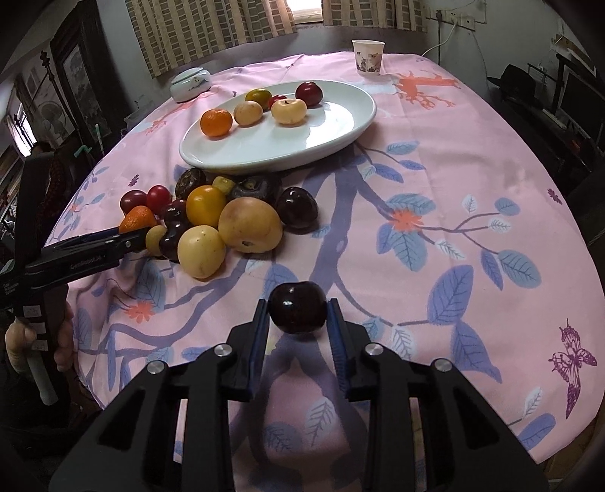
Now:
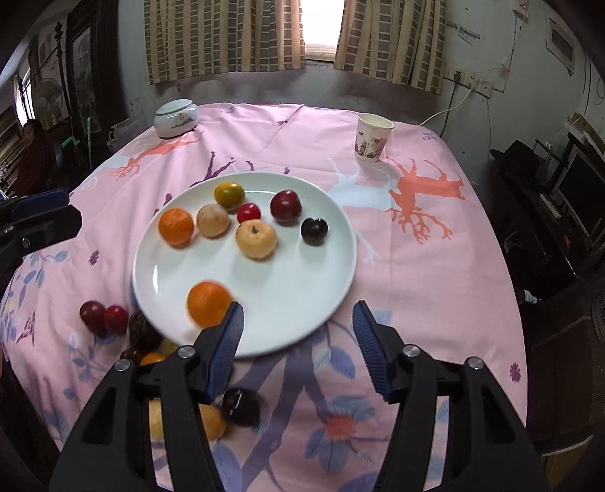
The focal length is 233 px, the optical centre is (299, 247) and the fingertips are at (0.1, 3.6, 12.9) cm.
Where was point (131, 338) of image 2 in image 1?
[179, 195]
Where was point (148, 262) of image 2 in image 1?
[192, 150]
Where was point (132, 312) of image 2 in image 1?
[179, 179]
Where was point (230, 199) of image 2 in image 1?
[260, 99]
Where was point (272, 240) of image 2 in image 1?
[302, 106]
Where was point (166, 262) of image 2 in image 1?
[209, 148]
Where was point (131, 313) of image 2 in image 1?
[178, 180]
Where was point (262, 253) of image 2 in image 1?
[296, 117]
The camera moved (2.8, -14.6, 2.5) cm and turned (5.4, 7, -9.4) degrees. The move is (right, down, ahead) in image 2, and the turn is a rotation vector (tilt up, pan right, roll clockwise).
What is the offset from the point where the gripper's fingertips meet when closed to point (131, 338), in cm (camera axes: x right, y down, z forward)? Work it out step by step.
Match in image 1: (179, 195)
Lens distortion: too large to triangulate
Estimated depth ~ 17.5 cm
Right of the camera ~ -16.8 cm
Down from the camera ~ 9.0 cm
Offset = (right, down, depth) - fingertips = (-16.8, 9.0, 17.5) - (0.1, 3.6, 12.9) = (-16.9, 5.4, 4.6) cm
Between the fingers? no
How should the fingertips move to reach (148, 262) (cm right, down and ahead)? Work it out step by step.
Match in image 1: (192, 150)
Lens distortion: too large to triangulate
Estimated depth ~ 23.2 cm
Right of the camera ~ -17.8 cm
Down from the camera ~ 1.7 cm
Offset = (right, down, depth) - fingertips = (-17.8, 1.7, 23.2) - (0.1, 3.6, 12.9) = (-17.9, -1.9, 10.3) cm
Between the fingers? no
